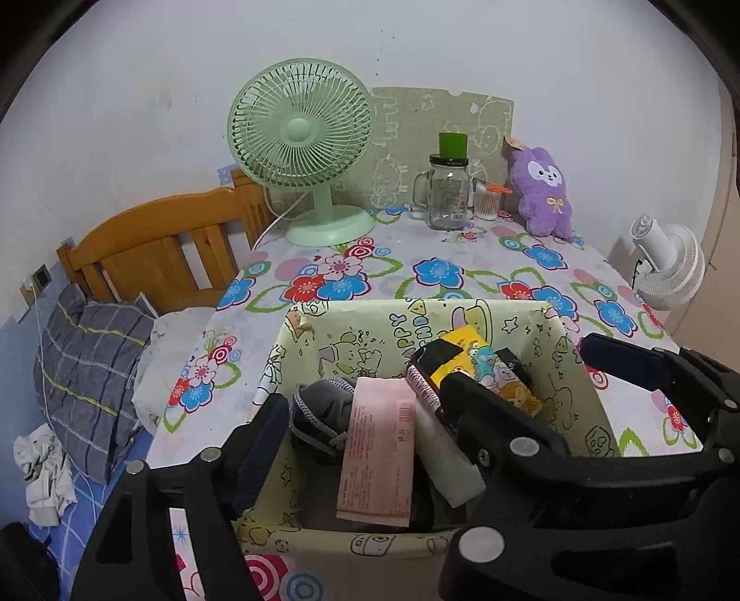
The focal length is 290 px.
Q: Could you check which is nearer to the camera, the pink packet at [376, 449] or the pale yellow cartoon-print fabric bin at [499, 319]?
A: the pink packet
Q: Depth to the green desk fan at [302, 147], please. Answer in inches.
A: ~12.9 inches
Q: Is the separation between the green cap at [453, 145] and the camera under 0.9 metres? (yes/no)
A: yes
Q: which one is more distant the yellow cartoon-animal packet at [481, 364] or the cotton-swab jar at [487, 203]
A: the cotton-swab jar
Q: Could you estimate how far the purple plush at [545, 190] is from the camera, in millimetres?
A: ~458 millimetres
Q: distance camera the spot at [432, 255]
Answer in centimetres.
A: ~43.6 centimetres
